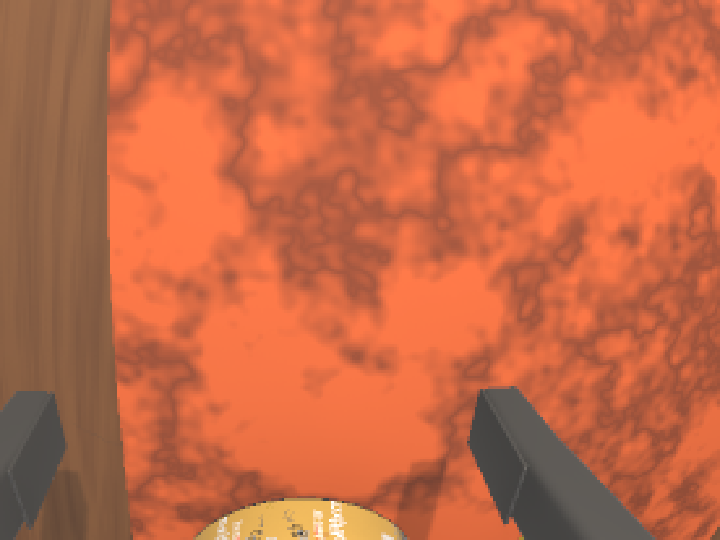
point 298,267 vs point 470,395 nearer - point 298,267
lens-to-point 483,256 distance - 14.6 centimeters
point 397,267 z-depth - 14.4 centimeters
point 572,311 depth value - 15.6 centimeters
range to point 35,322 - 13.7 centimeters
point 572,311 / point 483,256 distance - 3.4 centimeters
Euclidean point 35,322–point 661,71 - 18.6 centimeters
